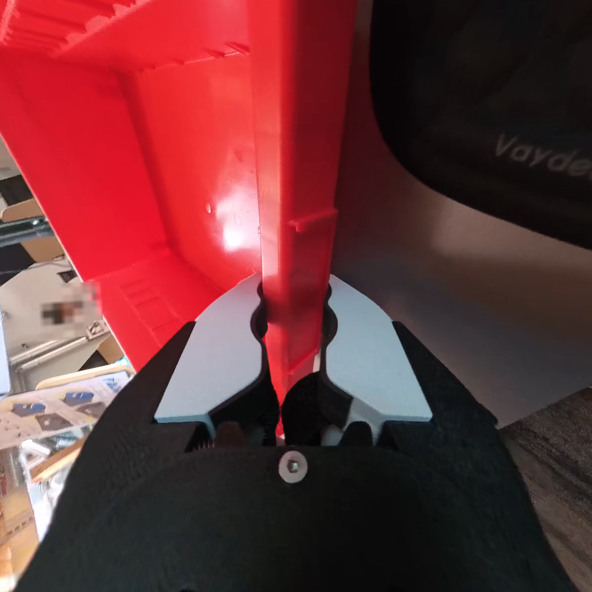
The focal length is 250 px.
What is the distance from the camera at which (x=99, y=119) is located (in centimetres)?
23.3

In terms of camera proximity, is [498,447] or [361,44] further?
[361,44]

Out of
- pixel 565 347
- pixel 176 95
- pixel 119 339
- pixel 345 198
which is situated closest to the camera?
pixel 565 347

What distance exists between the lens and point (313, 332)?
12.5 centimetres

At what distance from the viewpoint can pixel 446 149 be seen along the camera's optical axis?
0.071 m

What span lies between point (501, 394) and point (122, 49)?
264mm

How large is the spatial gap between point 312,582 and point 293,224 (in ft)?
0.267

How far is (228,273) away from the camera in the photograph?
0.237 meters

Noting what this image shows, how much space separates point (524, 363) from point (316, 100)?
116 millimetres

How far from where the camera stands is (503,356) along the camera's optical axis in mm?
98

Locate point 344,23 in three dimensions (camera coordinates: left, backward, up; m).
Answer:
(-0.013, -0.064, 0.070)

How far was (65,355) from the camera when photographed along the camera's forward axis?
4.768 m

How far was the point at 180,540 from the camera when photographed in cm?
4.1

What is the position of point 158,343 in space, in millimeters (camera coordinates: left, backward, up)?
(125, -225, -43)

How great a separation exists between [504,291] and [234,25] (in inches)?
5.38

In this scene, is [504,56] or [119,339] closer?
[504,56]

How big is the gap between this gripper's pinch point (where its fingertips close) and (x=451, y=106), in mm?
97

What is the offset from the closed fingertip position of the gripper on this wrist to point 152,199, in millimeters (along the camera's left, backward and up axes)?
(167, -147, 103)

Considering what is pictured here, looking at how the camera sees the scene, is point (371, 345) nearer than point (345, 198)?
Yes

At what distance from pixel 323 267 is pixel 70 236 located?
29.0cm

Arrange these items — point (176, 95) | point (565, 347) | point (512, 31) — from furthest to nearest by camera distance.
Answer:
1. point (176, 95)
2. point (565, 347)
3. point (512, 31)

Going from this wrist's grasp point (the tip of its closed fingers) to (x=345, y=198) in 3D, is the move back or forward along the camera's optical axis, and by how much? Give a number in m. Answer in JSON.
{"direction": "back", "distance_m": 0.025}

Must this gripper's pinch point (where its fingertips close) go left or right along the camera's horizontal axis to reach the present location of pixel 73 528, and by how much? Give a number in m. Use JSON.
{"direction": "left", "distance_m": 0.039}

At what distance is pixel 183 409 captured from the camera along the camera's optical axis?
6.4 centimetres

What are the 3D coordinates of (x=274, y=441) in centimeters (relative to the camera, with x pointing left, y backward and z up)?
(0.8, -8.8, -5.2)

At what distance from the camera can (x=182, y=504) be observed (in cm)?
4.4

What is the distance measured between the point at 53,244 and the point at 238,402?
2.128 m
